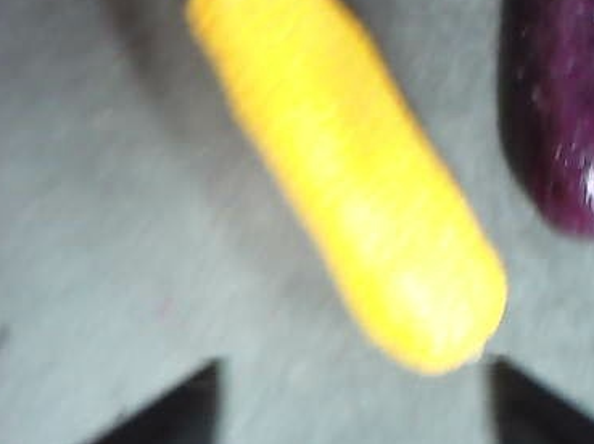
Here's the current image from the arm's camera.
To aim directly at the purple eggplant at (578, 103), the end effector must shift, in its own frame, up.
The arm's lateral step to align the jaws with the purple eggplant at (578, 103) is 6.3 cm right.
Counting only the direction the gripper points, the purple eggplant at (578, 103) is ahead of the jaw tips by 9.3 cm.
